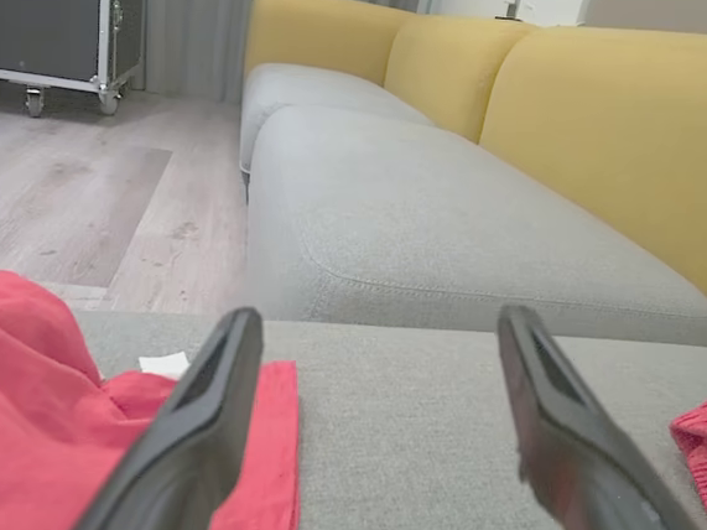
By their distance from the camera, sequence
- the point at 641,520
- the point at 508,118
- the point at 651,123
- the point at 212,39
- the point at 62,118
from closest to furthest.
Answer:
the point at 641,520, the point at 651,123, the point at 508,118, the point at 62,118, the point at 212,39

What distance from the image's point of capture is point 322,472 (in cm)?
26.9

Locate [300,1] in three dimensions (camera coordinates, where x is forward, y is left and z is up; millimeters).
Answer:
(2613, 224, 1124)

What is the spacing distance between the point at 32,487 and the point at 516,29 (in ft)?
5.63

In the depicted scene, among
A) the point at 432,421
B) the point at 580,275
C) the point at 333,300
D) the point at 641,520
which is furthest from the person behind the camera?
the point at 580,275

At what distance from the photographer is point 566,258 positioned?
727 mm

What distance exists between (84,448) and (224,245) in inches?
50.00

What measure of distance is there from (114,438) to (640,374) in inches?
13.69

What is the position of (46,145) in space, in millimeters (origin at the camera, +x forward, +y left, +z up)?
(2031, 1010, 394)

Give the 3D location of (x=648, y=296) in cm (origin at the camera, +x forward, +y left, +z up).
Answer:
(70.7, -35.2, -3.8)

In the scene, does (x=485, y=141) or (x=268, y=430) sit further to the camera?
(x=485, y=141)

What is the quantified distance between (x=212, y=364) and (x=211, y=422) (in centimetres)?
1.5

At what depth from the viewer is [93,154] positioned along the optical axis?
2049 millimetres

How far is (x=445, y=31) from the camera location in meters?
2.03

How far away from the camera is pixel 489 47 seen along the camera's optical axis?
166.4cm

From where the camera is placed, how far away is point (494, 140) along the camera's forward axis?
1.58m

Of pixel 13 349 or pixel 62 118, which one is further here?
pixel 62 118

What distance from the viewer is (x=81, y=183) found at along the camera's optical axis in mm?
1739

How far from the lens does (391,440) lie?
298 millimetres

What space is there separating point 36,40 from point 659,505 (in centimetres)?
264.0

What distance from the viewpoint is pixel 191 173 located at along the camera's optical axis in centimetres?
202.5

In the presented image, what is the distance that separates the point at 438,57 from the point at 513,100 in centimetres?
60.1

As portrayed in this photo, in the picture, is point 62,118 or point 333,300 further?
point 62,118
